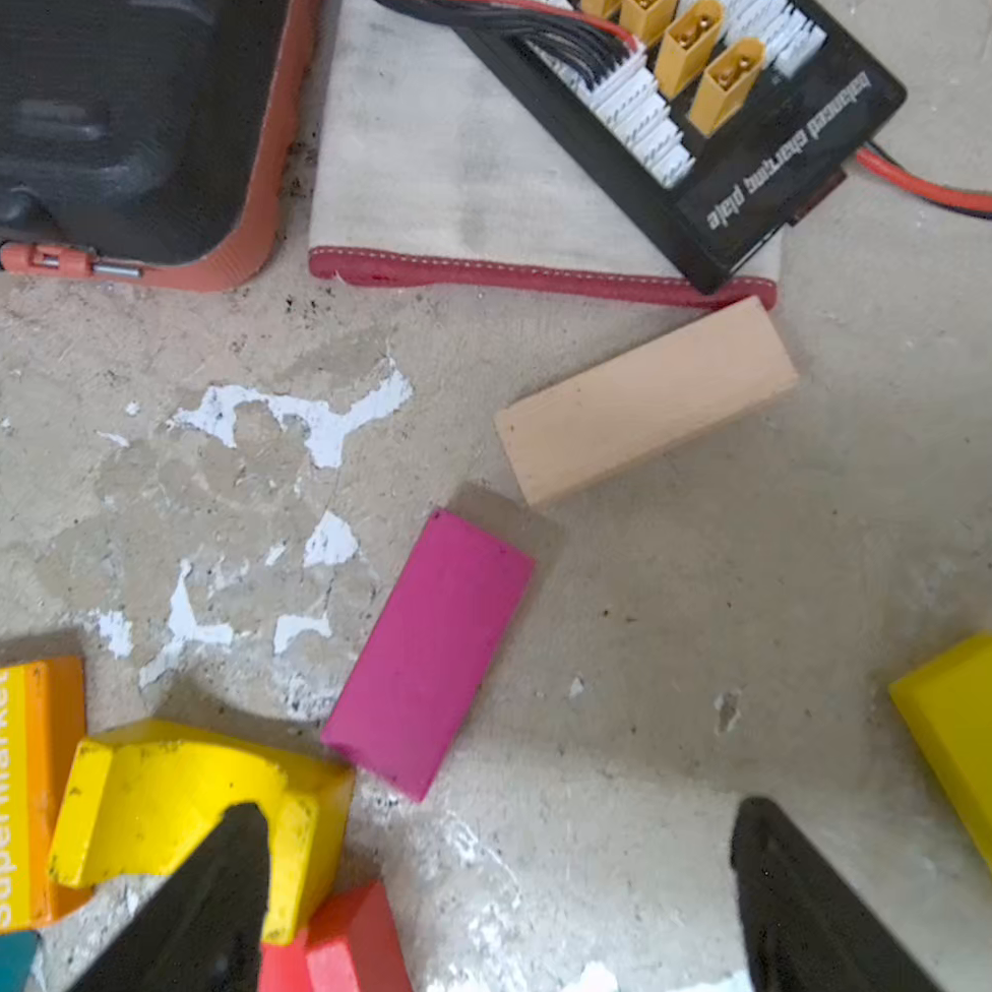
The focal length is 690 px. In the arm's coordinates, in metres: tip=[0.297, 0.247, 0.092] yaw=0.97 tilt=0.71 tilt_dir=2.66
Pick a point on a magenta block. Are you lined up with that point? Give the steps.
Magenta block: at (461, 585)
Where the gripper would land, going straight down: (521, 745)
Error right in the picture: about -0.014 m
Error up in the picture: about 0.036 m
Picture right, in the arm's axes = (cos(yaw), sin(yaw)) = (cos(0.97), sin(0.97)) = (0.565, 0.825)
Picture up, in the arm's axes = (-sin(yaw), cos(yaw)) = (-0.825, 0.565)
Move = error right * picture right + error up * picture up = -0.014 * (0.565, 0.825) + 0.036 * (-0.825, 0.565) = (-0.038, 0.009) m
Target = tip + move = (0.297, 0.247) + (-0.038, 0.009) = (0.259, 0.256) m
Distance to move = sqrt((-0.038)^2 + 0.009^2) = 0.039 m
Lined up (within 0.02 m)? 0.039 >= 0.02, so no
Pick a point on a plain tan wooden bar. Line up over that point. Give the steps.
Plain tan wooden bar: at (713, 369)
Where the gripper would land, going straight down: (521, 745)
Error right in the picture: about 0.050 m
Error up in the picture: about 0.086 m
Picture right, in the arm's axes = (cos(yaw), sin(yaw)) = (cos(0.97), sin(0.97)) = (0.565, 0.825)
Picture up, in the arm's axes = (-sin(yaw), cos(yaw)) = (-0.825, 0.565)
Move = error right * picture right + error up * picture up = 0.050 * (0.565, 0.825) + 0.086 * (-0.825, 0.565) = (-0.043, 0.090) m
Target = tip + move = (0.297, 0.247) + (-0.043, 0.090) = (0.254, 0.337) m
Distance to move = sqrt((-0.043)^2 + 0.090^2) = 0.100 m
Lined up before the move (within 0.02 m)? 0.100 >= 0.02, so no
